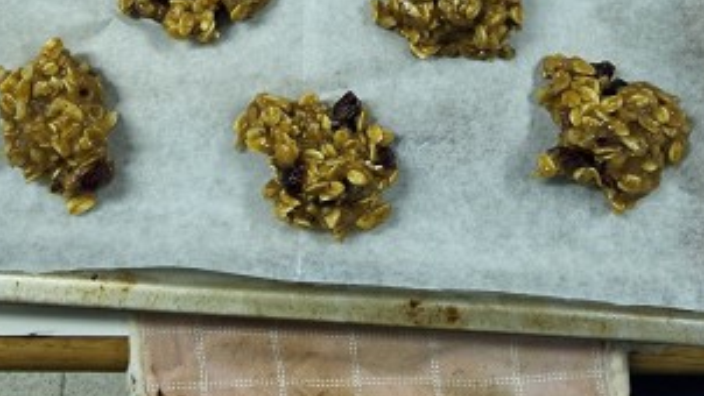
Estimate, in the real 3D scene, the distance from the cookie dough chunk at (57, 124) to pixel (52, 189). about 29 millimetres
Camera distance of the cookie dough chunk at (57, 124)? about 708 millimetres
Where along the depth axis is pixel (467, 173), counting from the camera? about 719 millimetres
In this picture, how far from the camera is pixel (339, 52)? about 749 millimetres
Depth reading at pixel (52, 189)? about 717 millimetres
Pixel (481, 185) — depth? about 716 millimetres
